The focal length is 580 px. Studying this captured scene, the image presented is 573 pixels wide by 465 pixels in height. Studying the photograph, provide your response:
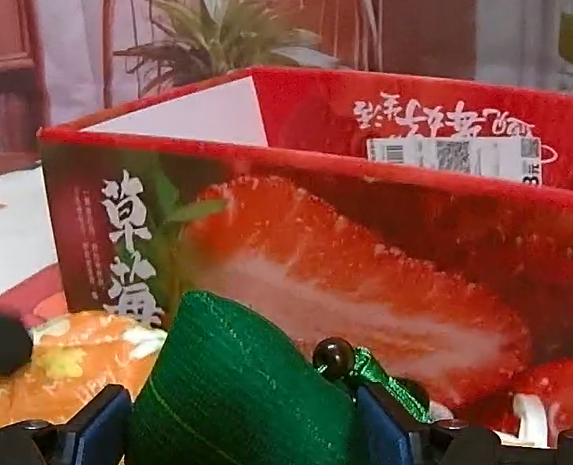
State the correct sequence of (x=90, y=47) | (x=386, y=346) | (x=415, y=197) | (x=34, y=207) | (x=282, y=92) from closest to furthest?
(x=415, y=197)
(x=386, y=346)
(x=282, y=92)
(x=34, y=207)
(x=90, y=47)

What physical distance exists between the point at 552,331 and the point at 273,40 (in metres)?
0.595

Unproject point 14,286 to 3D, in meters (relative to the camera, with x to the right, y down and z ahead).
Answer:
(-0.201, 0.039, 0.403)

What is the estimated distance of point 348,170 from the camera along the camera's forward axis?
0.212 meters

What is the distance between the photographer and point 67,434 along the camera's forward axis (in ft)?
0.330

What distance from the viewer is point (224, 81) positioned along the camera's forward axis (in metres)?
0.439

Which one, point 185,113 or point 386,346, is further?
point 185,113

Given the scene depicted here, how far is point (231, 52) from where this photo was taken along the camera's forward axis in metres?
0.741

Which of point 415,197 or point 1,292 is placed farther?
point 1,292

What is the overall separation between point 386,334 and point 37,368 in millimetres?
133

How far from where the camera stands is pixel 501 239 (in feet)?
0.637

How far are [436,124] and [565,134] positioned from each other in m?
0.095

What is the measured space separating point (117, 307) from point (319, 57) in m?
0.486

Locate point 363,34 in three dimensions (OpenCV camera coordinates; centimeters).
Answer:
(9.2, -23.3, 66.1)

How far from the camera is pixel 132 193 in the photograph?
26.6 centimetres

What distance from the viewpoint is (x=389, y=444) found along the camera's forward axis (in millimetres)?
111

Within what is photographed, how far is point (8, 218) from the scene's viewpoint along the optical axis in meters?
0.532

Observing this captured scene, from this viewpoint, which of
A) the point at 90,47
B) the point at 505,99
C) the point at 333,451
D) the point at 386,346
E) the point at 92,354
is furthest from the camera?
the point at 90,47

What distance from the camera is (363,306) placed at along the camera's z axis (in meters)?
0.231

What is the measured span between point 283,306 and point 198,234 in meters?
0.049

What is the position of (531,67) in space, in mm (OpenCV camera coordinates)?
(272, -183, 593)

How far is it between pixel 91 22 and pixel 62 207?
2.049 ft

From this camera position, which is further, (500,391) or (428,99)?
(428,99)
